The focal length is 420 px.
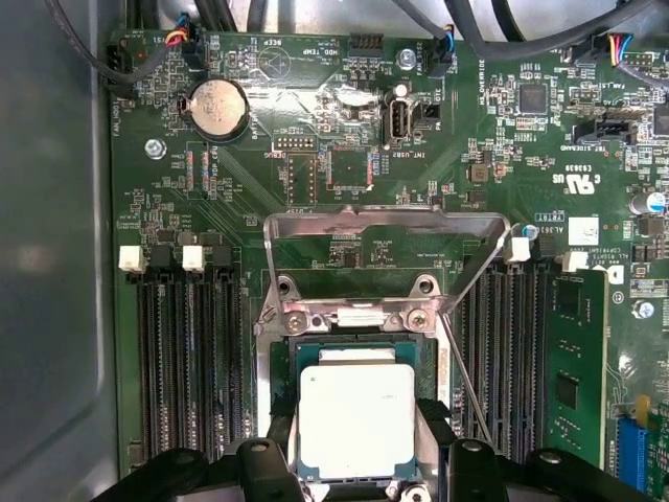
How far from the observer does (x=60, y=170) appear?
12.4cm

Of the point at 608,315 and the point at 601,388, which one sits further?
the point at 608,315

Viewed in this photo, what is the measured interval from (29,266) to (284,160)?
89 millimetres

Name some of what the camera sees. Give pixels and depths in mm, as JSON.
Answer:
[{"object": "circuit board", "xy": [502, 157], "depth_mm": 165}, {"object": "cpu", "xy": [356, 420], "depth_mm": 151}]

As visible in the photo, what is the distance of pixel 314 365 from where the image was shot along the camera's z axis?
152mm

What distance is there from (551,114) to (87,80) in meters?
0.17

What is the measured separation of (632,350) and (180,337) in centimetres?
18.5

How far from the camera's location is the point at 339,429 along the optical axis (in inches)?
5.97

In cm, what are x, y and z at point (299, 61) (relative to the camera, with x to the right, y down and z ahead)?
(-1.3, -7.5, 15.7)

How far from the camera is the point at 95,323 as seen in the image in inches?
5.74

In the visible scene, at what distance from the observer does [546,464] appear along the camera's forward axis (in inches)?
4.04

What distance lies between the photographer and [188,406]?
0.16 metres

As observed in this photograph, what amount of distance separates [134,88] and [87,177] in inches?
1.52

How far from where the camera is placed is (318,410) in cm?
15.1

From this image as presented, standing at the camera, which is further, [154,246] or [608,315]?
[608,315]

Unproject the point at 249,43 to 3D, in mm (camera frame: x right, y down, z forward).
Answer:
(-32, -81, 156)

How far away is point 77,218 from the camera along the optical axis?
13.5 centimetres
